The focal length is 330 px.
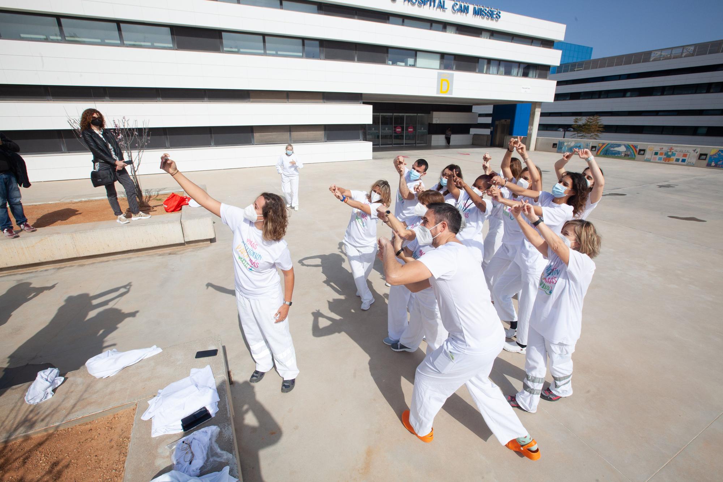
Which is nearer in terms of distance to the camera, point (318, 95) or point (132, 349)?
point (132, 349)

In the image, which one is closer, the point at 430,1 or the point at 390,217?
the point at 390,217

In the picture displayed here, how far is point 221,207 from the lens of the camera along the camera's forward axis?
119 inches

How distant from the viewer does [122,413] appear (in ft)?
8.75

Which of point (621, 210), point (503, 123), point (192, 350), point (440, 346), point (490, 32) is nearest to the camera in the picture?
point (440, 346)

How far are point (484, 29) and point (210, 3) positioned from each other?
18.2 m

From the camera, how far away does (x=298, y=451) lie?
2641mm

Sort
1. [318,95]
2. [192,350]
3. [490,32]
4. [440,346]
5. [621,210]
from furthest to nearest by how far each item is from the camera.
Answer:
[490,32] > [318,95] > [621,210] > [192,350] > [440,346]

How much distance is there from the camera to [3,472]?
2.25 metres

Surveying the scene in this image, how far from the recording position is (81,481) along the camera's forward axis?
7.39 ft

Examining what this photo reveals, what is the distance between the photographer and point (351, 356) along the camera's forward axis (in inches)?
147

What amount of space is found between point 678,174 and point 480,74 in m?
13.3

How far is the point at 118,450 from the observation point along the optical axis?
2.44m

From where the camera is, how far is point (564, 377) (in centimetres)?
299

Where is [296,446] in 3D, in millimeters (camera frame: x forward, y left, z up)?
(2684, 535, -1691)

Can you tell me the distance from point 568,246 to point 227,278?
16.0 feet

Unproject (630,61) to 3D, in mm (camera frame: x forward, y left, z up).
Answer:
(38688, -32054, 21369)

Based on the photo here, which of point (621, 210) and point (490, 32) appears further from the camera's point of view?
point (490, 32)

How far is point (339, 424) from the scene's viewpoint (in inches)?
113

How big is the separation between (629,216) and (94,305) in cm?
1258

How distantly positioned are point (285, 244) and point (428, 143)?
95.8ft

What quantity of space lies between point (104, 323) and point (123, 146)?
8.58 meters

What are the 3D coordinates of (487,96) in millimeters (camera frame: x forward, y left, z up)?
(24109, -9338, 10718)
